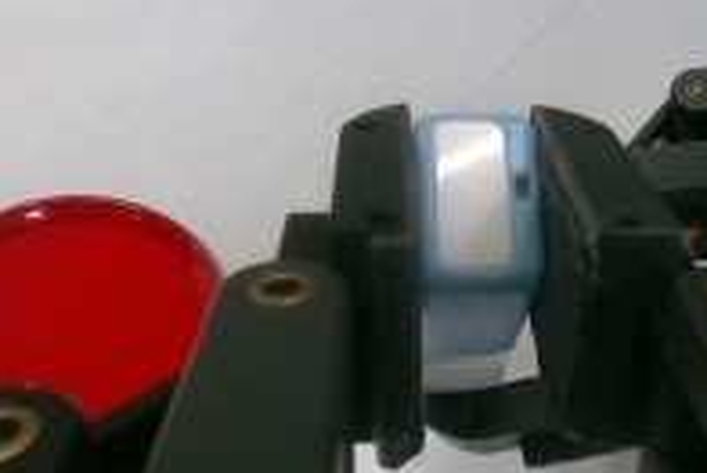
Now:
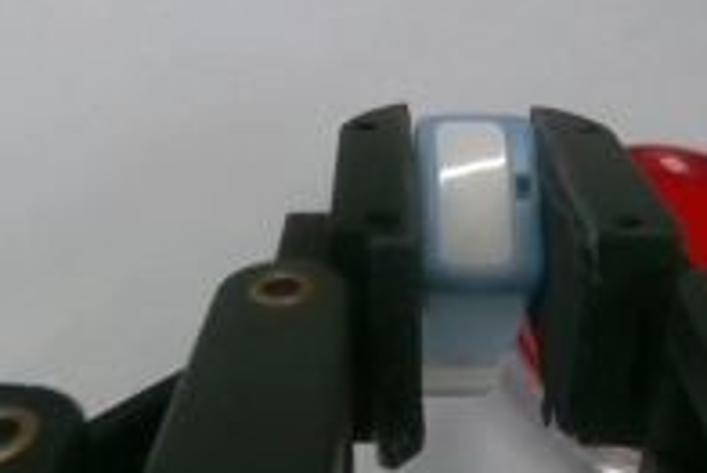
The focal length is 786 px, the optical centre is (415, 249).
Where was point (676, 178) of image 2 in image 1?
[98, 222]
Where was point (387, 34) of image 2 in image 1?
out of view
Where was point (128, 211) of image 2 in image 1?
out of view
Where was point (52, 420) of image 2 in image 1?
on the gripper
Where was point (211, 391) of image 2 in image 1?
on the gripper
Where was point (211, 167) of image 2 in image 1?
out of view
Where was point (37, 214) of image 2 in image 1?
out of view
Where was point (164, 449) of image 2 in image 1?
on the gripper
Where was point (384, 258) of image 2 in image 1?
on the gripper
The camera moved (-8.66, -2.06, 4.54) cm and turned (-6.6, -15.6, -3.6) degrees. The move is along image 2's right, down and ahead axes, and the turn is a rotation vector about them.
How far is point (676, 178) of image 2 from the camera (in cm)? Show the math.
Match in image 1: (98, 222)
Lens distortion: small
Without the rotation = (98, 222) rotated by (6.6, 15.6, 3.6) degrees = (330, 123)
Parallax in x = 330 - 676 = -346 px
Pixels from centre = 330 - 415 = -85 px
Depth = (focal length × move right - pixels from centre × move ahead) / parallax = (786 × (-8.66) - (-85) × 4.54) / (-346) = (-6806.76 - (-385.9)) / (-346) = -6420.86 / (-346) = 18.6 cm
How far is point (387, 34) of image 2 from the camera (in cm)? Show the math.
Match in image 1: out of view, so can't triangulate
Estimated depth ≈ 22.3 cm
